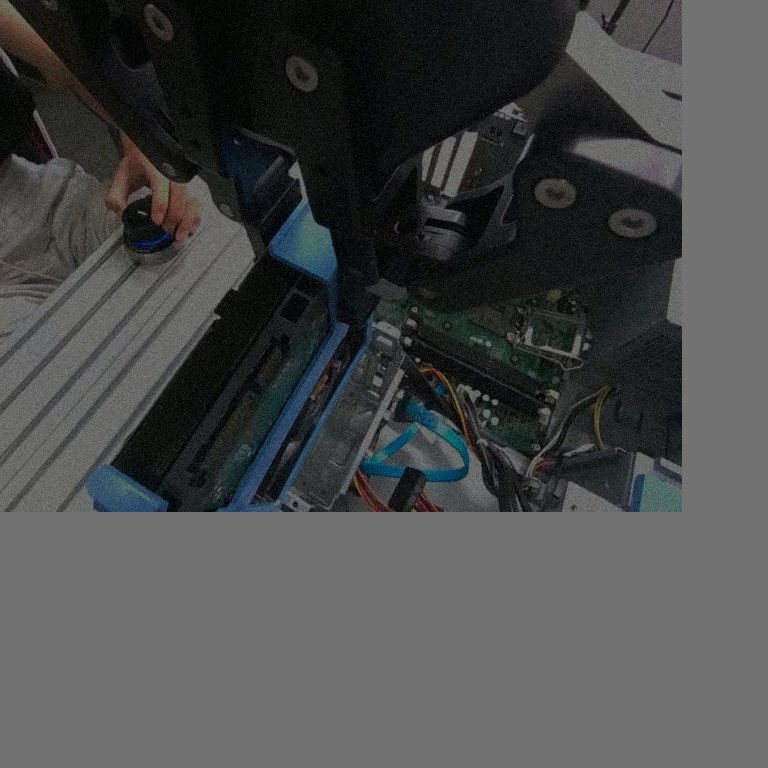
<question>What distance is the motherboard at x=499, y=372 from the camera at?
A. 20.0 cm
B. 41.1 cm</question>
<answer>B. 41.1 cm</answer>
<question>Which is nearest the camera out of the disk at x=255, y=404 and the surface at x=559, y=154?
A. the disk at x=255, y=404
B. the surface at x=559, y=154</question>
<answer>B. the surface at x=559, y=154</answer>
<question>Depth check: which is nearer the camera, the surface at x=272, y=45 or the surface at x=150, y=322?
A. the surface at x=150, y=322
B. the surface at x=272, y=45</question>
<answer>B. the surface at x=272, y=45</answer>
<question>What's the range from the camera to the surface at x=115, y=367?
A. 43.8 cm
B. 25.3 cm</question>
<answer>A. 43.8 cm</answer>
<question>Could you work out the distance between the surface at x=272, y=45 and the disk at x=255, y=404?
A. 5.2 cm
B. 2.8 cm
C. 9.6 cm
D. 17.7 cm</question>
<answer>C. 9.6 cm</answer>
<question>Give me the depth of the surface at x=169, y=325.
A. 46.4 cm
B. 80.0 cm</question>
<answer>A. 46.4 cm</answer>
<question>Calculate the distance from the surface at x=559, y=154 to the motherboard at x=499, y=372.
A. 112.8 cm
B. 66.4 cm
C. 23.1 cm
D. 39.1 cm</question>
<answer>D. 39.1 cm</answer>
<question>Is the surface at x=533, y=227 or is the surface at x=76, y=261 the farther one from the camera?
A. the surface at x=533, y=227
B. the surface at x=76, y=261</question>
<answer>B. the surface at x=76, y=261</answer>
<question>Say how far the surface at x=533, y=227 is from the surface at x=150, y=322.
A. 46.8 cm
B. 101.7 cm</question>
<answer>A. 46.8 cm</answer>
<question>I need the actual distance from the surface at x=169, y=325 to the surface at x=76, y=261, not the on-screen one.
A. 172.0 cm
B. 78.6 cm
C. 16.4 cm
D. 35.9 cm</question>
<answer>D. 35.9 cm</answer>
